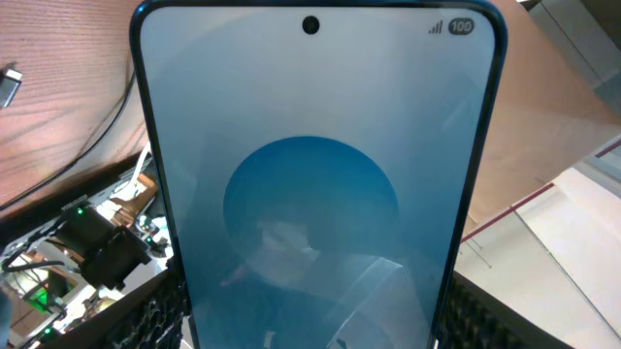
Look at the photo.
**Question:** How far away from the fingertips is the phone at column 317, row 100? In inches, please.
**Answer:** 2.2 inches

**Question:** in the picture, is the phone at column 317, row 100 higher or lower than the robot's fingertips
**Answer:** higher

